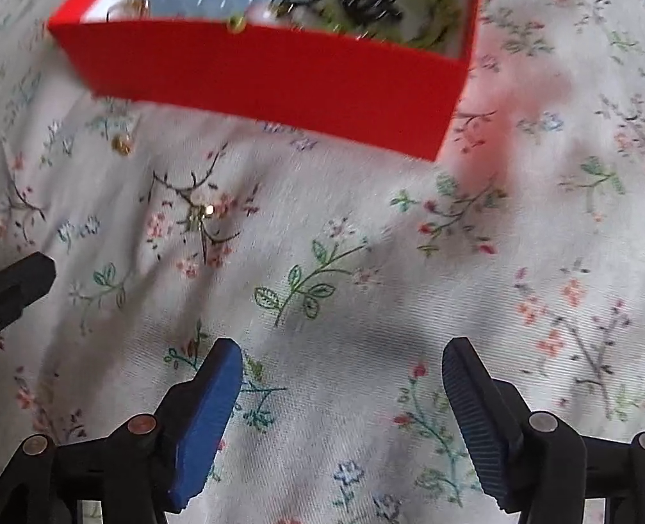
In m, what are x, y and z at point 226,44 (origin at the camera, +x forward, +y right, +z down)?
(0.117, -0.034, -0.073)

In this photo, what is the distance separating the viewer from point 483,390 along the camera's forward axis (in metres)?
0.086

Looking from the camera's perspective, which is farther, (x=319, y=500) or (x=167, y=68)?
(x=167, y=68)

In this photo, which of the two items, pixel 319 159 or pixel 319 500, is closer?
pixel 319 500

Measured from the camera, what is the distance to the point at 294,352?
0.135 meters

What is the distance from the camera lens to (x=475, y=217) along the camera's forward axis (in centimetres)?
13.7

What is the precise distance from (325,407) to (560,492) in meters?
0.088

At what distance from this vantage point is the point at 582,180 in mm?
135

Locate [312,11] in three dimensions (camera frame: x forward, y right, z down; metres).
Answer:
(0.129, -0.005, -0.095)

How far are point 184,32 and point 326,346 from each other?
0.121m

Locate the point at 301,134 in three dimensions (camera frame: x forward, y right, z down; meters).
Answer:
(0.154, -0.009, -0.051)

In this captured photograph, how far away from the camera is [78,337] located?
141mm

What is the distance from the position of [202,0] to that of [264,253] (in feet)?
0.355

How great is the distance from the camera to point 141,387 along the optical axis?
13.2cm

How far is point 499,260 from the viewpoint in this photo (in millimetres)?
130

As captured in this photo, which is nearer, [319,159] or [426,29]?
[426,29]

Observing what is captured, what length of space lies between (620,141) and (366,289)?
14.0 cm

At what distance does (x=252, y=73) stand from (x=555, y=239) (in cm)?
12.8

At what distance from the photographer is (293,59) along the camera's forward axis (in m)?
0.116

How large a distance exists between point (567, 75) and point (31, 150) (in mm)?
279

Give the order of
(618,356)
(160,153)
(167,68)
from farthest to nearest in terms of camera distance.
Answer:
(160,153) → (167,68) → (618,356)

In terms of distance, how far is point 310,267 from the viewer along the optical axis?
14.2 centimetres

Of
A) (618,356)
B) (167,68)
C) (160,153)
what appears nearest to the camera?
(618,356)
